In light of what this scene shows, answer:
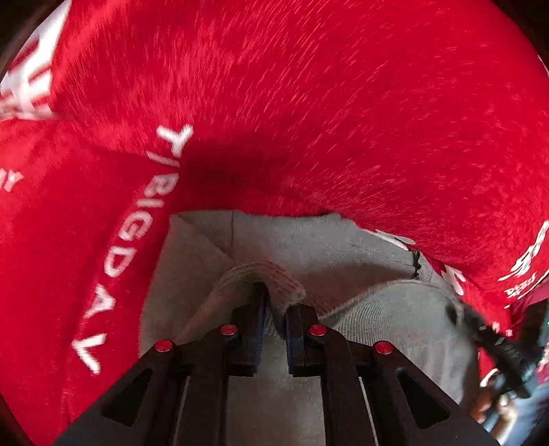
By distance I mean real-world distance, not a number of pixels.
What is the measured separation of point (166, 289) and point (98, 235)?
101 mm

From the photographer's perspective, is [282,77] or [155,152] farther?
[155,152]

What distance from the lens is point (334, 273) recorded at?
165mm

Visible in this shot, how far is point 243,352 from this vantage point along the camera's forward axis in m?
0.071

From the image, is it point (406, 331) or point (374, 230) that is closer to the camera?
point (406, 331)

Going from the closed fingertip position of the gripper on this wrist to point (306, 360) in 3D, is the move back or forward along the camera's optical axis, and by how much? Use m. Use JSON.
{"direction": "back", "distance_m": 0.060}

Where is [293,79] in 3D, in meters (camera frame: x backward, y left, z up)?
(-0.091, -0.010, 0.083)

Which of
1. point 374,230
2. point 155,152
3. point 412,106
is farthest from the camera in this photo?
point 374,230

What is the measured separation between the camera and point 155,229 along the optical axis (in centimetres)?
15.5

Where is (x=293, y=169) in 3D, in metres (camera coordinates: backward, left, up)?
(-0.137, -0.012, 0.043)

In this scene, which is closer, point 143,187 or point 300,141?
point 300,141

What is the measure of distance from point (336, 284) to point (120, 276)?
0.556ft

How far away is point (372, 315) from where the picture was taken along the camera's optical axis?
153mm

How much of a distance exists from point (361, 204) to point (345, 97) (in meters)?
0.084

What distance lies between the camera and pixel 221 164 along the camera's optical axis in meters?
0.145

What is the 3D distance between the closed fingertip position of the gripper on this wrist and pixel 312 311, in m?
0.039

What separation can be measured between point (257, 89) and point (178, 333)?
0.145m

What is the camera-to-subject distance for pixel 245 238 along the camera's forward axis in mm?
157

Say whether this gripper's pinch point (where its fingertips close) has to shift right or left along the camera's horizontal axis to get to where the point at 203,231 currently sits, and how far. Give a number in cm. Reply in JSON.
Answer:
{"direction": "left", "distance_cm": 5.3}

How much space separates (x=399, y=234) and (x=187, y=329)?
0.195m

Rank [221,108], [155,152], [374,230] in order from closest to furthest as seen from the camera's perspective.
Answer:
[221,108]
[155,152]
[374,230]

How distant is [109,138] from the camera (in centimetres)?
14.4

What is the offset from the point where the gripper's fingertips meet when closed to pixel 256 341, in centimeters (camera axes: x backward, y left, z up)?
(5.4, 0.7, -0.8)

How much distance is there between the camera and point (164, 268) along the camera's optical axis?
4.70 inches

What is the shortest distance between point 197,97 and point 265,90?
4.5 centimetres

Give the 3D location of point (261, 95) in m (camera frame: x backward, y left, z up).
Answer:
(-0.102, 0.008, 0.078)

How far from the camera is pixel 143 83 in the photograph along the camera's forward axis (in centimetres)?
10.1
